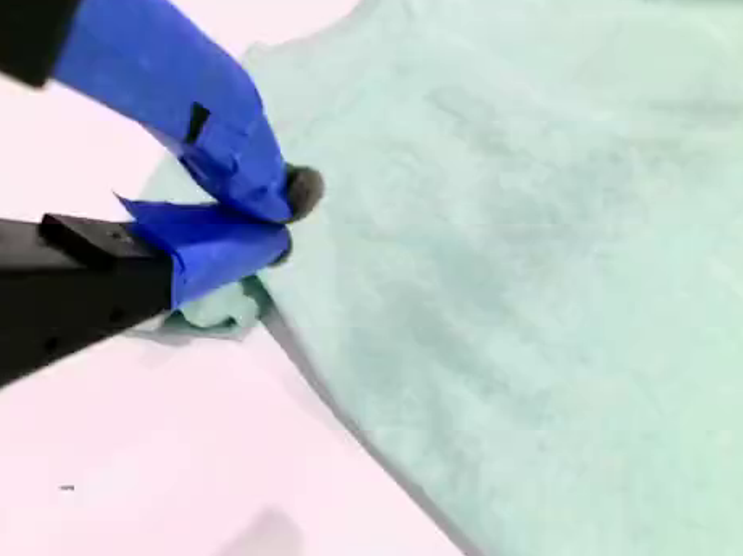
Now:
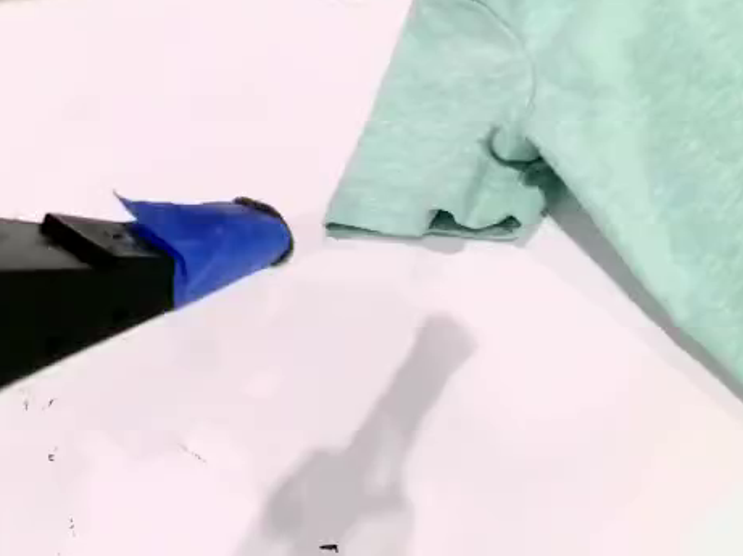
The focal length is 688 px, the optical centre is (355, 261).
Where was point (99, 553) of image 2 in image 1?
out of view
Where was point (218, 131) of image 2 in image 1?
[41, 180]
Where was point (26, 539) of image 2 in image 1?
out of view
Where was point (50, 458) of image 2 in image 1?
out of view
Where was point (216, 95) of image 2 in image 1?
[48, 153]
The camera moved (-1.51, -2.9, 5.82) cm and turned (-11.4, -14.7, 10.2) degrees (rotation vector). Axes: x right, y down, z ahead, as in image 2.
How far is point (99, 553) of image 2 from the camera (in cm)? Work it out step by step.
In image 1: out of view, so can't triangulate
Depth by eye ≈ 20.8 cm
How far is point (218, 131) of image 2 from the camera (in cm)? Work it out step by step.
In image 1: (41, 180)
Lens distortion: too large to triangulate
Depth by eye ≈ 25.4 cm
